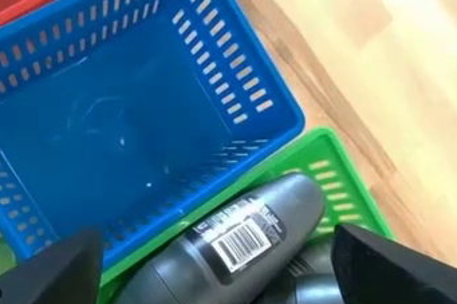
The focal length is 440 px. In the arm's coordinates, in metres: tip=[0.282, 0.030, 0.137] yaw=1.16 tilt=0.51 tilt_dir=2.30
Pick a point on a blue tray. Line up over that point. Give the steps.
Blue tray: at (107, 123)
Spot straight below the gripper: (165, 236)
Error right in the image ≈ -0.025 m
Error up in the image ≈ 0.062 m
Image right, in the arm's axes = (cos(yaw), sin(yaw)) = (cos(1.16), sin(1.16)) = (0.399, 0.917)
Image up, in the arm's axes = (-sin(yaw), cos(yaw)) = (-0.917, 0.399)
Move = error right · image right + error up · image up = -0.025 · (0.399, 0.917) + 0.062 · (-0.917, 0.399) = (-0.067, 0.002) m
Target = tip + move = (0.282, 0.030) + (-0.067, 0.002) = (0.215, 0.032) m
Length of the move = √((-0.067)² + 0.002²) = 0.067 m
Lined up before moving (within 0.02 m)? 0.067 ≥ 0.02, so no
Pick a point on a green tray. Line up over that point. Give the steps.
Green tray: at (349, 190)
Spot straight below the gripper: (165, 236)
Error right in the image ≈ 0.105 m
Error up in the image ≈ 0.023 m
Image right, in the arm's axes = (cos(yaw), sin(yaw)) = (cos(1.16), sin(1.16)) = (0.399, 0.917)
Image up, in the arm's axes = (-sin(yaw), cos(yaw)) = (-0.917, 0.399)
Move = error right · image right + error up · image up = 0.105 · (0.399, 0.917) + 0.023 · (-0.917, 0.399) = (0.021, 0.105) m
Target = tip + move = (0.282, 0.030) + (0.021, 0.105) = (0.303, 0.135) m
Length of the move = √(0.021² + 0.105²) = 0.107 m
Lined up before moving (within 0.02 m)? 0.107 ≥ 0.02, so no
